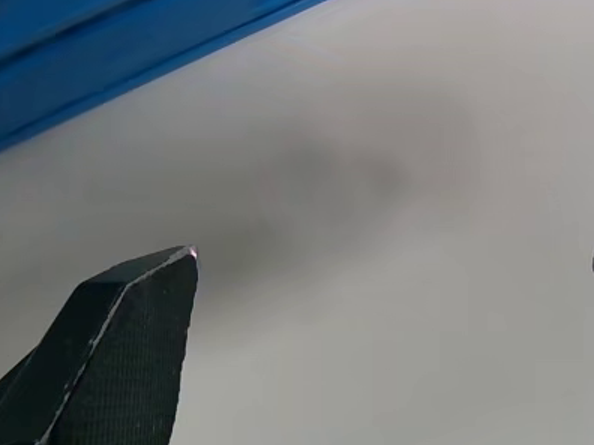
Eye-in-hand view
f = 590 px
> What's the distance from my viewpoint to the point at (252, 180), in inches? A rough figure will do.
6 in
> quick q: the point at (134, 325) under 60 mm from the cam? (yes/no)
no
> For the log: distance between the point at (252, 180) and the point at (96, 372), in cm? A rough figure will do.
9 cm
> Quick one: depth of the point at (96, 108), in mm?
157 mm
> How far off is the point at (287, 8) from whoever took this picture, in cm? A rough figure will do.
15 cm
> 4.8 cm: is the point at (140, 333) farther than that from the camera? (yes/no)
yes
